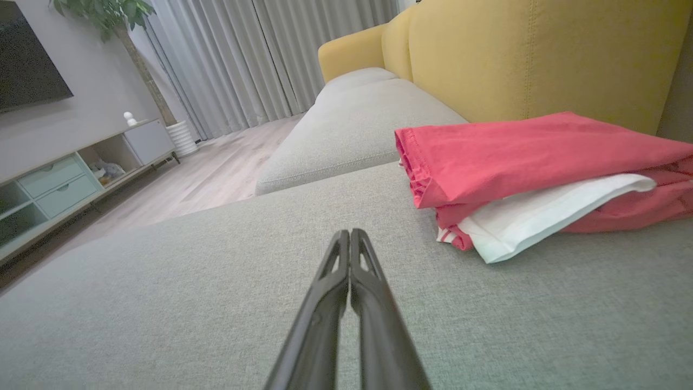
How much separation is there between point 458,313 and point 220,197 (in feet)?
5.404

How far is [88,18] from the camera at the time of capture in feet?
7.468

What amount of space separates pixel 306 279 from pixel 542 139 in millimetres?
239

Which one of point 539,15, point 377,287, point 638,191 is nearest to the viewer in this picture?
point 377,287

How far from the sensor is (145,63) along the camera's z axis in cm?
282.6

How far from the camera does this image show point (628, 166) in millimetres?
185

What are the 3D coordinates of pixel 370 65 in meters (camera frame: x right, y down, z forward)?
(0.221, -1.415, 2.473)

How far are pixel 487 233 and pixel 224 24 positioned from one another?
393.4 cm

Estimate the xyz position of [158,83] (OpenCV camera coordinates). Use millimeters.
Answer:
(-2201, -1552, 3033)

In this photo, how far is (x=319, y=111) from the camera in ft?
3.470

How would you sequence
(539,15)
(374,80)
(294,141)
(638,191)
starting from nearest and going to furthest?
(638,191), (539,15), (294,141), (374,80)

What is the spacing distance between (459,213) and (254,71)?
3784 millimetres

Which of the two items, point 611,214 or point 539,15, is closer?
point 611,214

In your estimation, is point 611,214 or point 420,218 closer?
point 611,214

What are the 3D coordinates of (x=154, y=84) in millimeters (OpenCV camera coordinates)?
(-2050, -1402, 2759)

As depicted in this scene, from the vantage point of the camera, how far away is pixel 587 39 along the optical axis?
1.383ft

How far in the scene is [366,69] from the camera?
7.576 ft

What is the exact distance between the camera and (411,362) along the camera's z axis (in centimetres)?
5.6

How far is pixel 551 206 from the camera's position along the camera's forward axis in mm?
187

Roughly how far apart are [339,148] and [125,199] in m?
2.388

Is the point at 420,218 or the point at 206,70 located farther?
the point at 206,70

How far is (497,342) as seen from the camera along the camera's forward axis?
15.3 cm

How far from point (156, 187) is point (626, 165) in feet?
8.905
